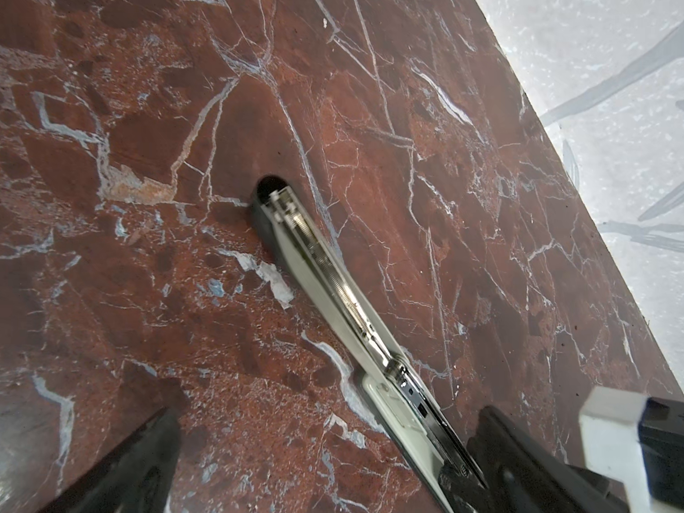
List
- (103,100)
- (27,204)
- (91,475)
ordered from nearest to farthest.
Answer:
(91,475) < (27,204) < (103,100)

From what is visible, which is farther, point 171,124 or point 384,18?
point 384,18

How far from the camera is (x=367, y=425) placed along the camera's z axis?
0.701ft

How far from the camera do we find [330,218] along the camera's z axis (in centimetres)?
22.6

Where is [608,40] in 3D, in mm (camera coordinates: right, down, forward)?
(345, -264, 408)

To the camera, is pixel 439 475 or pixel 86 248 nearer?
pixel 86 248

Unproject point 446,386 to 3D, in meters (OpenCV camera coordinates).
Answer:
(0.088, 0.103, 0.263)

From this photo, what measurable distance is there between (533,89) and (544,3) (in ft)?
0.337

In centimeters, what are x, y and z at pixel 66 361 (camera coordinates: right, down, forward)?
(-12.6, 4.5, 13.2)

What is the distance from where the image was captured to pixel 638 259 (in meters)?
0.543

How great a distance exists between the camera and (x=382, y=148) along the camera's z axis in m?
0.270

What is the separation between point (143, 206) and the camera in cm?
15.9

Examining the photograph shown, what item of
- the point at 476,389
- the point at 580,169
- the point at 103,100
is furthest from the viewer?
the point at 580,169

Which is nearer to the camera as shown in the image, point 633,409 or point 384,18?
point 633,409

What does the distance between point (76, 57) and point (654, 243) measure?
0.747 meters

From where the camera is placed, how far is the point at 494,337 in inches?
12.27

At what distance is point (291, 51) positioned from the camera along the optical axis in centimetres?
23.2

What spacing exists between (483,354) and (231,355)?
0.236 meters

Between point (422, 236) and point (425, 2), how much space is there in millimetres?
269

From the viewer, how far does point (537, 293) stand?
0.374 m

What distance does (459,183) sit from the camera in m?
0.325

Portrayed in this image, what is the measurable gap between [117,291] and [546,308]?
430 mm

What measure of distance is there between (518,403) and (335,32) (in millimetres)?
373
